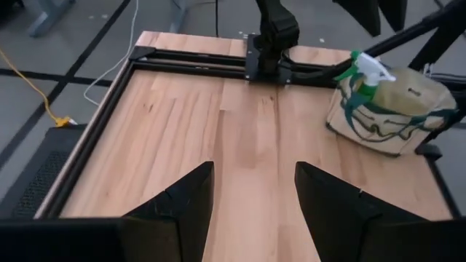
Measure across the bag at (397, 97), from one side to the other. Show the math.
Physical size: about 17.8 cm
Edges: (373, 148), (411, 69)
Size in the image = sqrt((411 - 373)^2 + (148 - 69)^2) = 88 px
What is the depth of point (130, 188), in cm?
44.7
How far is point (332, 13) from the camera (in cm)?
263.7
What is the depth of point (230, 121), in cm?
55.8
